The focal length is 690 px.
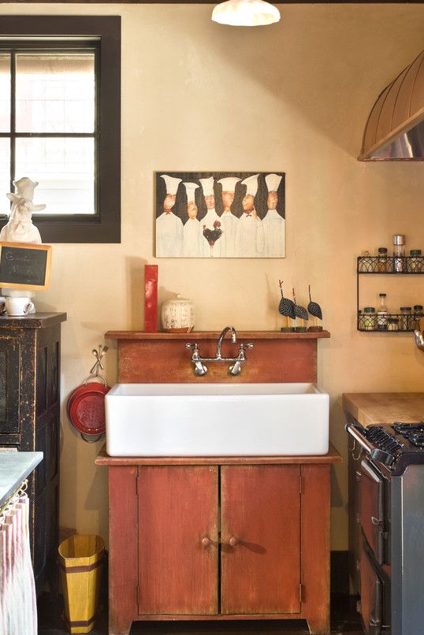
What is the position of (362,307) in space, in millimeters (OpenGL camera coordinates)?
(773, 51, -3493)

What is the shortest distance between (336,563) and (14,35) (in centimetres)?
313

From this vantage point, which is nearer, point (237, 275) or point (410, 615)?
point (410, 615)

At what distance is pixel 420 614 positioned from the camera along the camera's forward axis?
2230 millimetres

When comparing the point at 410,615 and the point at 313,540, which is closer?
the point at 410,615

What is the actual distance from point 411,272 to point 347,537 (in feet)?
4.56

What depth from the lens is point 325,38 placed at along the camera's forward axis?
343 cm

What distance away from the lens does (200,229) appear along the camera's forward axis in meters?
3.47

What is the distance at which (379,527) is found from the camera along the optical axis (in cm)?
234

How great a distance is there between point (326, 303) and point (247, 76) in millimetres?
1221

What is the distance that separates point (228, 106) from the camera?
3451 mm

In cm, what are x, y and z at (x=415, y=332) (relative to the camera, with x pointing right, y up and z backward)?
(99, -7, -332)

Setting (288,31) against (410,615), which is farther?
(288,31)

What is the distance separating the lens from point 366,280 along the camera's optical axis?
137 inches

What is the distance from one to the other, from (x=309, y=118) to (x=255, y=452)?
1.69m

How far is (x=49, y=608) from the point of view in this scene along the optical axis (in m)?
3.27

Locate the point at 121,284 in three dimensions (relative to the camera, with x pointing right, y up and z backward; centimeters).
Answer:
(-46, 17, -349)

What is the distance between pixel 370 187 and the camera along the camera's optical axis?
136 inches

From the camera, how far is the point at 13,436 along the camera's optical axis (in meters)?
3.02

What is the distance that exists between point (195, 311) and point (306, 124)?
3.64 feet

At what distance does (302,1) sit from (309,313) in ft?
5.17
